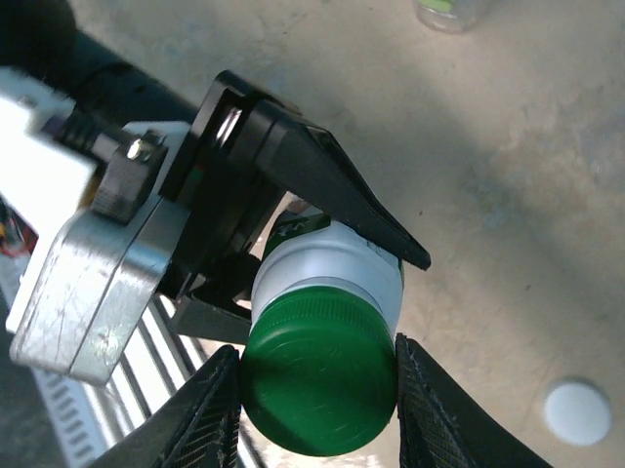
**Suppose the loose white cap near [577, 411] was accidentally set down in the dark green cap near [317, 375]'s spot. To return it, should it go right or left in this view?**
Right.

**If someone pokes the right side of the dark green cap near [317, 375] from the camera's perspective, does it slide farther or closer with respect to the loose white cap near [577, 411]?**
Farther.

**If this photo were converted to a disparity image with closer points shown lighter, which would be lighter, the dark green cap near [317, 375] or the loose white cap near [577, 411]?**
The dark green cap.

